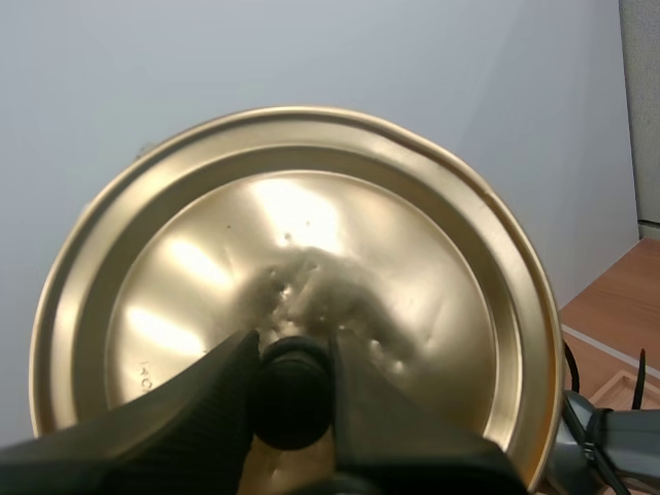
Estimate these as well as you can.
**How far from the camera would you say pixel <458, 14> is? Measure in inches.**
18.3 inches

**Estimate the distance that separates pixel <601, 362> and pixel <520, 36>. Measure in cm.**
49.1 centimetres

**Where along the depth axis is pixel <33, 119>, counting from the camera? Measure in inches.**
12.4 inches

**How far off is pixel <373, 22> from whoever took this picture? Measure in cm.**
42.1 centimetres

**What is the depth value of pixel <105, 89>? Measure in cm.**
33.0 centimetres

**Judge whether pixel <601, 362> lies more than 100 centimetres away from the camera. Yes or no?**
no

